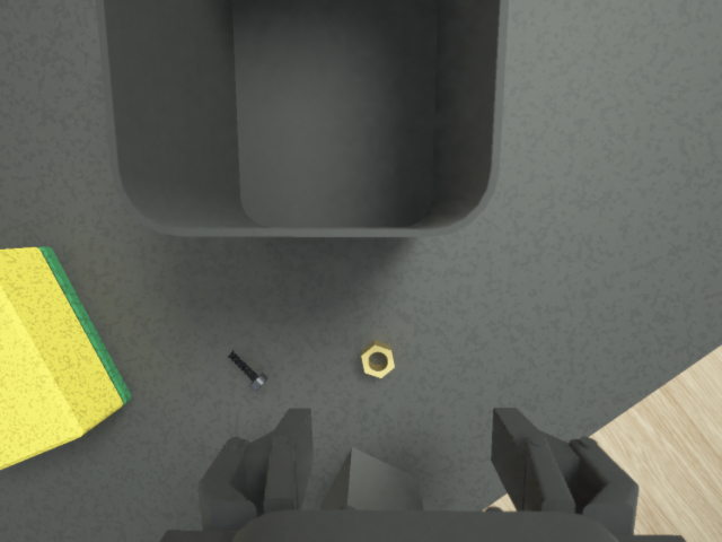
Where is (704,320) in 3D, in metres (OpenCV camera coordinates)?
(0.182, 0.026, 0.179)

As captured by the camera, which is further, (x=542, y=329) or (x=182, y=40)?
(x=542, y=329)

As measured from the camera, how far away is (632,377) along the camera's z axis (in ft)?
0.606

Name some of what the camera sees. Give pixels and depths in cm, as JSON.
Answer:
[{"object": "sponge", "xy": [49, 359], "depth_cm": 15.9}, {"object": "bolt", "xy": [248, 372], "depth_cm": 18.4}, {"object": "nut", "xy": [381, 367], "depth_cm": 18.3}]

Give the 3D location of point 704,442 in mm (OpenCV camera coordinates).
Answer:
(1049, 522, 1033)

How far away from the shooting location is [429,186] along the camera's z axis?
17.1 centimetres

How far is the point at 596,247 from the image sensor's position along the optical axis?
0.578 ft

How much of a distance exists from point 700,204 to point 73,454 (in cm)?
37.2

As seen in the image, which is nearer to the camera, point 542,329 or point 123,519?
point 542,329

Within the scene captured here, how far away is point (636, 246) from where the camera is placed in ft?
0.575

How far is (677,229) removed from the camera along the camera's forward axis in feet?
0.570

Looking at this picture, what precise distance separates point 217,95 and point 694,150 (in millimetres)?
230

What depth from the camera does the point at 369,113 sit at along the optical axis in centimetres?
16.7

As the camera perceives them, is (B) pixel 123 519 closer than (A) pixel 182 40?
No

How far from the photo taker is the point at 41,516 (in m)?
0.207

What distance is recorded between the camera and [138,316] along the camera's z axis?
0.617 feet

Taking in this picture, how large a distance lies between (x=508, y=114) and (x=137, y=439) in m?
0.272

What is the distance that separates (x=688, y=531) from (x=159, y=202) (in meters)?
1.695
